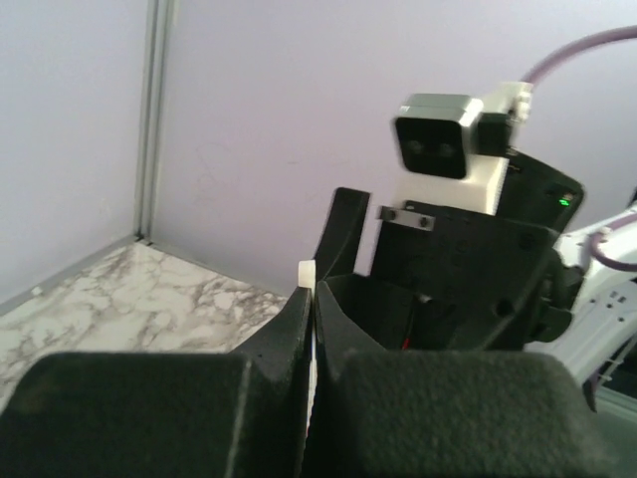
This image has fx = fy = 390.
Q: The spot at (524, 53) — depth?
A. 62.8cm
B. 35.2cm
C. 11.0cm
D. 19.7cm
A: A
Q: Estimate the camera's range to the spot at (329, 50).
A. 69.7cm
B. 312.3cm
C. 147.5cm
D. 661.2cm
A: A
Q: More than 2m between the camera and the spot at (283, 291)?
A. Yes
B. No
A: B
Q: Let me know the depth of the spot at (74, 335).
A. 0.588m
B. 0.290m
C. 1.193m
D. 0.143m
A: A
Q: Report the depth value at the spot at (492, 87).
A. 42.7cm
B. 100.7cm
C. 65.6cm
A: C
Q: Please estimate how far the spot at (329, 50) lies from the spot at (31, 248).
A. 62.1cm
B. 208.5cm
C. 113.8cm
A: A
